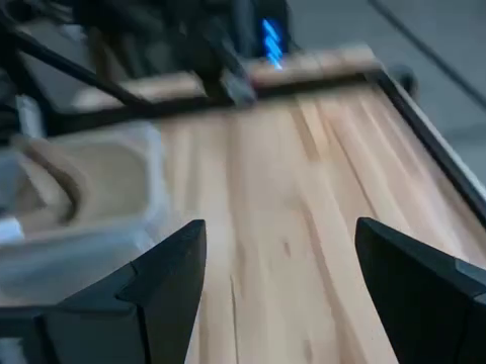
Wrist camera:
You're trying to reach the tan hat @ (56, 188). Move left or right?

left

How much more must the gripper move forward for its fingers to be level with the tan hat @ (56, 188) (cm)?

30.5

